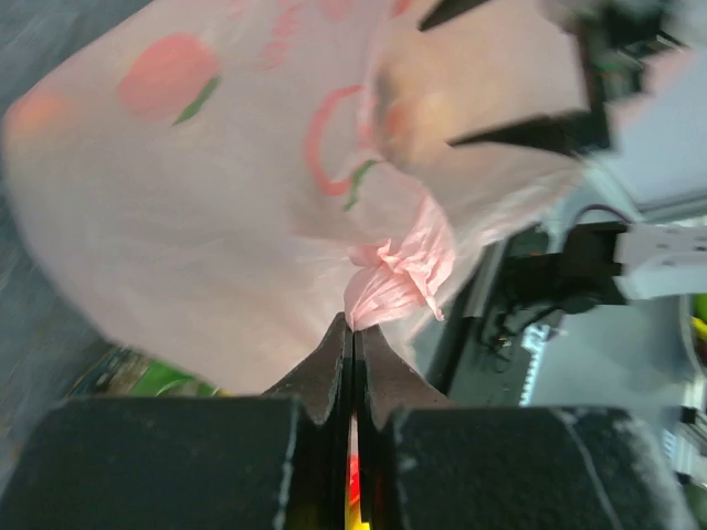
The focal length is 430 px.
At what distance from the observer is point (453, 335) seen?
501mm

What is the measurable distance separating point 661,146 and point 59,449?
821 millimetres

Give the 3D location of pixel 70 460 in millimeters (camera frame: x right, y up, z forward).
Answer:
(-21, -14, 31)

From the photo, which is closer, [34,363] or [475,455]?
[475,455]

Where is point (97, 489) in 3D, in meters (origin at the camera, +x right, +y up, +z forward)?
(-0.018, -0.016, 0.030)

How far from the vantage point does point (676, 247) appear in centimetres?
39.1

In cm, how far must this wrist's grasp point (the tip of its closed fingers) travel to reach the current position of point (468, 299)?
39.5

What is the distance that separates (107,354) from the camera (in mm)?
300

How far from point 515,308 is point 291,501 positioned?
54.4cm

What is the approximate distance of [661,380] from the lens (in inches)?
29.00

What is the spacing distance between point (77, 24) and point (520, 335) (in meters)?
0.55

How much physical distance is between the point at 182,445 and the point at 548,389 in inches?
24.44

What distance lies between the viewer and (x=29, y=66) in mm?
311

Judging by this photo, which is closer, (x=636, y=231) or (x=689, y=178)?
(x=636, y=231)

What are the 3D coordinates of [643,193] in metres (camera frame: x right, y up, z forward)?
(0.499, 0.128, 0.754)

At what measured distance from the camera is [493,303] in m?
0.52

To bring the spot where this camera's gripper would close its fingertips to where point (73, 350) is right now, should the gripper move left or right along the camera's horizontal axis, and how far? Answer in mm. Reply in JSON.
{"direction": "left", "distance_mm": 201}

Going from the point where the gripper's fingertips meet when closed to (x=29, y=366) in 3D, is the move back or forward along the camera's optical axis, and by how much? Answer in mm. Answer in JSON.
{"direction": "forward", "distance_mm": 140}

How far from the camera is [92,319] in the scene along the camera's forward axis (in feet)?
1.02

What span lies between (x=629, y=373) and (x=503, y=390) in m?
0.30

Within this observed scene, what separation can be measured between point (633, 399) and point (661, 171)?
372 mm

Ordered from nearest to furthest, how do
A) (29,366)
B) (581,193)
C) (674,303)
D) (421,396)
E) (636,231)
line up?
(421,396) < (29,366) < (636,231) < (581,193) < (674,303)

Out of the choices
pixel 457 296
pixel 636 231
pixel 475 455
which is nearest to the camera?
pixel 475 455

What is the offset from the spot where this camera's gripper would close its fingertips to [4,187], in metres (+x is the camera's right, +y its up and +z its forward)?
(-0.238, 0.072, 0.140)

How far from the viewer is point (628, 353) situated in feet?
2.26

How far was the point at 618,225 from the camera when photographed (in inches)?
17.42

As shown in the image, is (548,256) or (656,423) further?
(656,423)
